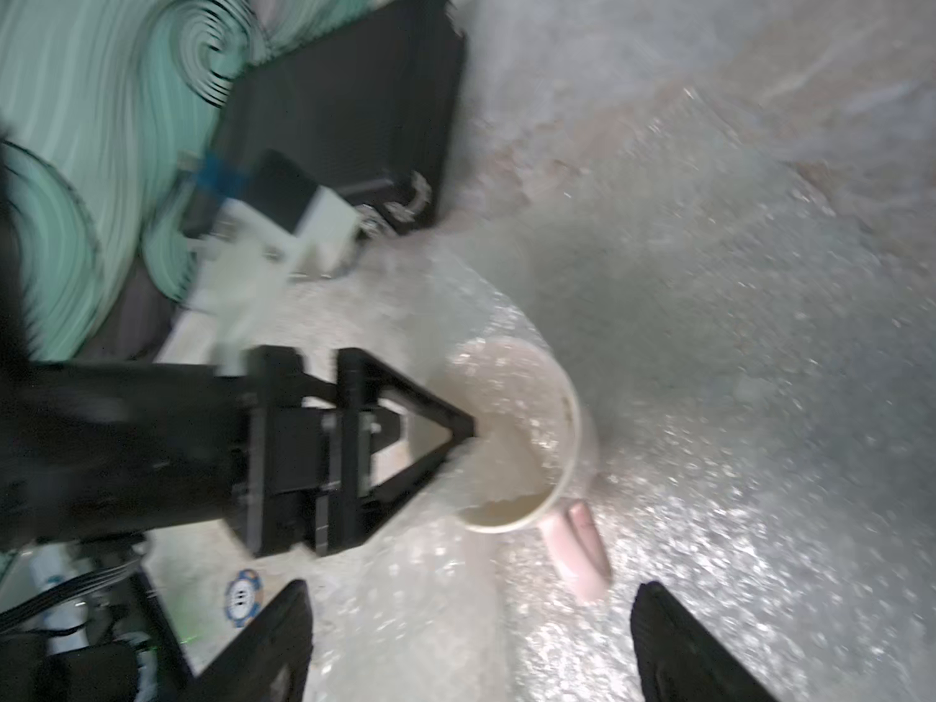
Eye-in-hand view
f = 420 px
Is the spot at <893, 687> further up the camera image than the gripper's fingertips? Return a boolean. false
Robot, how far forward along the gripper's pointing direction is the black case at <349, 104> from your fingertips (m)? 0.375
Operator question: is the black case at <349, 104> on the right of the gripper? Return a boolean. false
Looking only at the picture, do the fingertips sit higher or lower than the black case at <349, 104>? lower
